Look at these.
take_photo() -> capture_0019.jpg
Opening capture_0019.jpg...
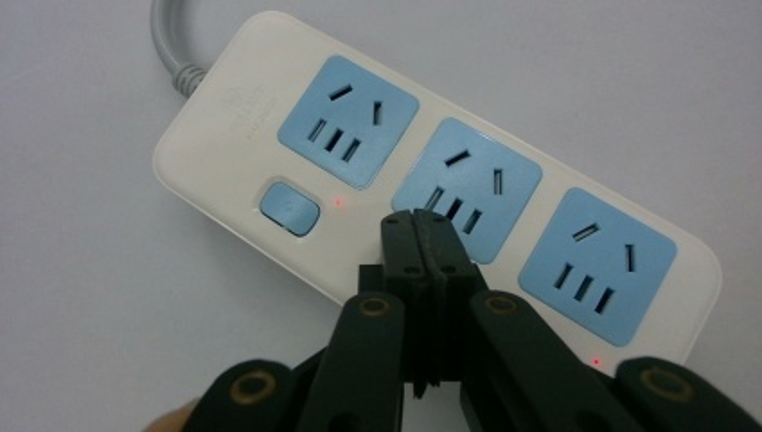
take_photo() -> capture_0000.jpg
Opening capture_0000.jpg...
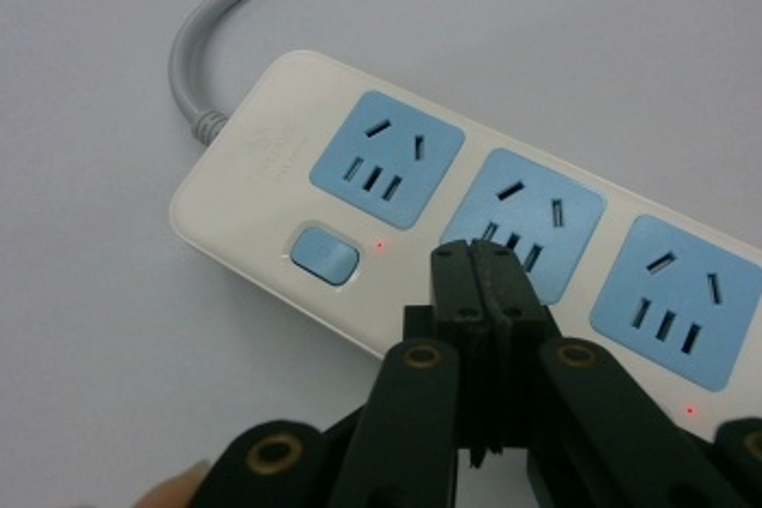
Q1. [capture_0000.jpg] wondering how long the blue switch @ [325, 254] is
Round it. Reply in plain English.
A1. Roughly 2 centimeters.

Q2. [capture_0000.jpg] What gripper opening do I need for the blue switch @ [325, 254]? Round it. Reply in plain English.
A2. Roughly 1 centimeter.

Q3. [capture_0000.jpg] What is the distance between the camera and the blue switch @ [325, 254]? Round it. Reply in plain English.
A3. Maybe 13 centimeters.

